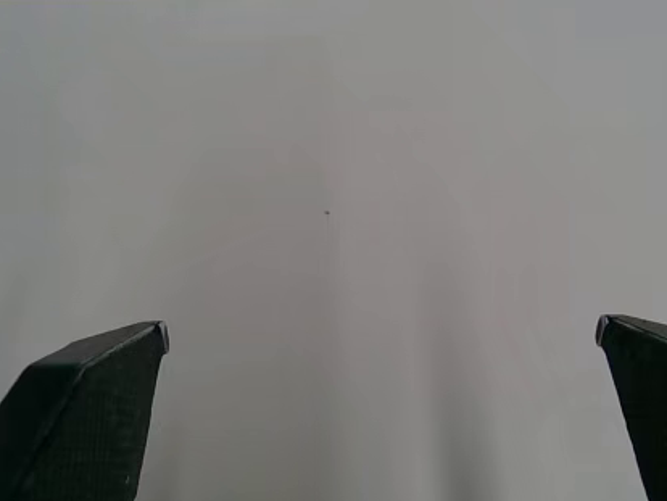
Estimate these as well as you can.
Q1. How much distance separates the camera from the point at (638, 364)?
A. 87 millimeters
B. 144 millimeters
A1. A

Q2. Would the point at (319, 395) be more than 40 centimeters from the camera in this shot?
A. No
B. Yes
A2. A

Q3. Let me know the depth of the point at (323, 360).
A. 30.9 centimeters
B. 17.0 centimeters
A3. B

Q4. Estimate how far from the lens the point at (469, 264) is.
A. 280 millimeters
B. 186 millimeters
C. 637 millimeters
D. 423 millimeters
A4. B

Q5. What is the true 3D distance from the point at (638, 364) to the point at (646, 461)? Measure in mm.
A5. 13 millimeters

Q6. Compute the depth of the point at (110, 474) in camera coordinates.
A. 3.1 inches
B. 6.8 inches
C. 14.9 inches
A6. A

